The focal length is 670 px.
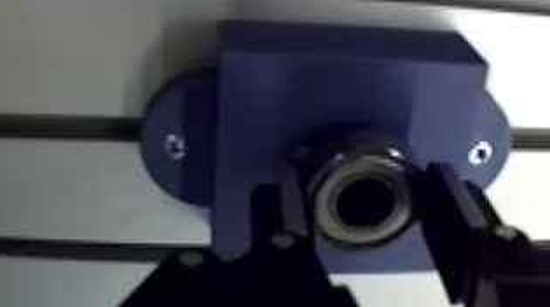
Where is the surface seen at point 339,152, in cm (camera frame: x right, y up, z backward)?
(1.7, 0.0, -17.5)

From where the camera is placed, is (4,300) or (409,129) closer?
(409,129)

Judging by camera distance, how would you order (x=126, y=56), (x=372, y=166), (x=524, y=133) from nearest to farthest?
(x=372, y=166) → (x=126, y=56) → (x=524, y=133)

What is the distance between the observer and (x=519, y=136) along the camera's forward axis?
0.758ft

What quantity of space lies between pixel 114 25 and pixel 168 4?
0.017 metres

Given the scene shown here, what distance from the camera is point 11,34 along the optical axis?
0.188 m

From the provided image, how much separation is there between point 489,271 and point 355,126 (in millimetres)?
70

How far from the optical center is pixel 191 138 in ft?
0.656

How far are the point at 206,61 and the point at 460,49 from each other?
0.075 m

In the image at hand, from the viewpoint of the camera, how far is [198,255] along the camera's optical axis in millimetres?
131

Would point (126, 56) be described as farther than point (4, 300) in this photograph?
No

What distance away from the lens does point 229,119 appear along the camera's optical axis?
0.181 m

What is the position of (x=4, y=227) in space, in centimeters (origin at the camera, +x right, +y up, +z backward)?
(-9.5, -2.7, -22.3)

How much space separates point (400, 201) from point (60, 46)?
0.108 metres

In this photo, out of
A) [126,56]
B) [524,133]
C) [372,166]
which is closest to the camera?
[372,166]

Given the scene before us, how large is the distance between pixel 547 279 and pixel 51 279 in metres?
0.182

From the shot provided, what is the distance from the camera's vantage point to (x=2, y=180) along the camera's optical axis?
8.40 inches

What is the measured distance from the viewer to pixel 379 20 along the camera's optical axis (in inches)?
7.76

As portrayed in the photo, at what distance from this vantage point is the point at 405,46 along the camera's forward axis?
18.6cm

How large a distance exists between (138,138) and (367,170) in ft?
0.258

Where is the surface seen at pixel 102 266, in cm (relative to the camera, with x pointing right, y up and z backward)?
(-6.2, -4.1, -23.5)

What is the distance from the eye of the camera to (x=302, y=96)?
0.592ft

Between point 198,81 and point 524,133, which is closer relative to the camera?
point 198,81
